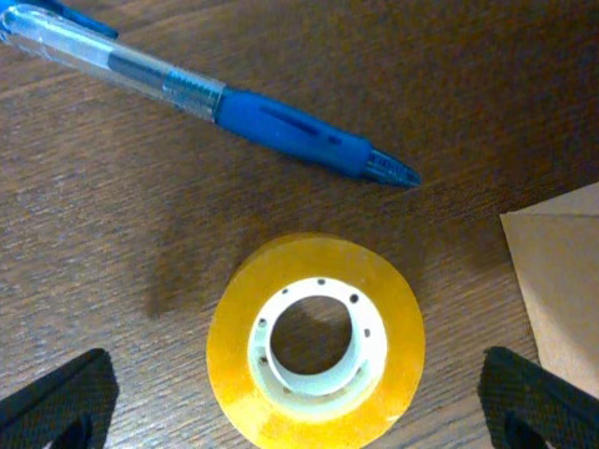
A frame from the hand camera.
| camera-to-point [26, 111] distance (cm) | 10.9 |
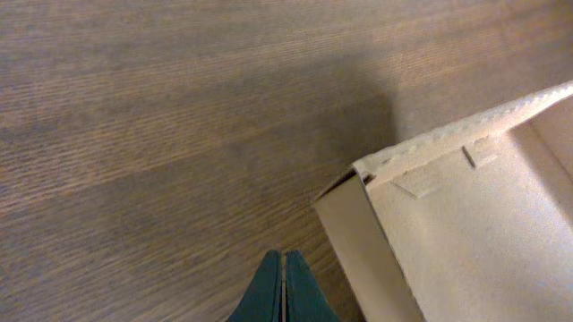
| camera-to-point [368, 83] distance (cm) | 25.3 |
